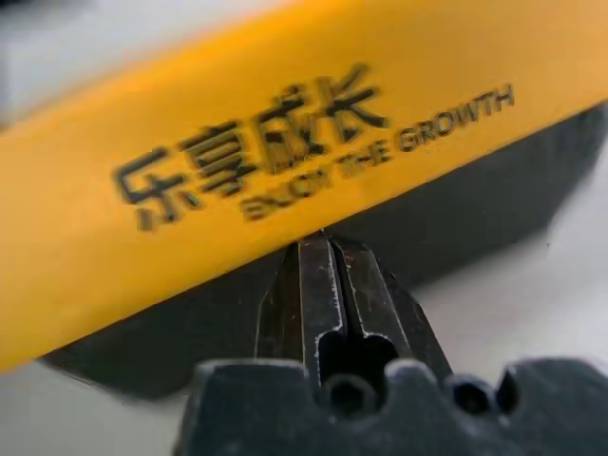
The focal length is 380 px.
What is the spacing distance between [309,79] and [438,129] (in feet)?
0.099

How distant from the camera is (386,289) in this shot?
0.070 m

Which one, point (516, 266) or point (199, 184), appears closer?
point (199, 184)

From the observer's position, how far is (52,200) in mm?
74

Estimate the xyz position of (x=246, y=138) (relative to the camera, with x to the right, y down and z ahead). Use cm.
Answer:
(-1.0, -1.8, 7.4)

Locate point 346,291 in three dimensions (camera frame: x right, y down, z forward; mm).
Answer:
(9, 12, 70)

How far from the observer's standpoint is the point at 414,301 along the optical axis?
0.227 ft

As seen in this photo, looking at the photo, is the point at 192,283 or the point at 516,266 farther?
the point at 516,266

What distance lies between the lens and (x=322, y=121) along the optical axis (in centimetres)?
7.5

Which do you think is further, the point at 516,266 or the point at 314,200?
the point at 516,266

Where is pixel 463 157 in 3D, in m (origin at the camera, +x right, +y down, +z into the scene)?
(0.037, -0.016, 0.084)

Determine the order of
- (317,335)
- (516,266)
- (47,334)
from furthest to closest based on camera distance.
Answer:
(516,266) > (47,334) > (317,335)

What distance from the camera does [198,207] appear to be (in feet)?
0.251

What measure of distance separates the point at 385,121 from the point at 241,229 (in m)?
0.037

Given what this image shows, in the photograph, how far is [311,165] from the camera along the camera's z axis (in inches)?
3.05

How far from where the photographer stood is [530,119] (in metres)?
0.085

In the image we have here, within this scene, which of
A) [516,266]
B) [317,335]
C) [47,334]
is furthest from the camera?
[516,266]

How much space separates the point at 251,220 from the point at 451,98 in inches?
1.95

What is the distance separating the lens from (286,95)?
7.2cm

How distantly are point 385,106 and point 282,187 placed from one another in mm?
27

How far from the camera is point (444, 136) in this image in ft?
0.266

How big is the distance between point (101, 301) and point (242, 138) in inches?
1.85

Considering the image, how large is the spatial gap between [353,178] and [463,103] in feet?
0.093
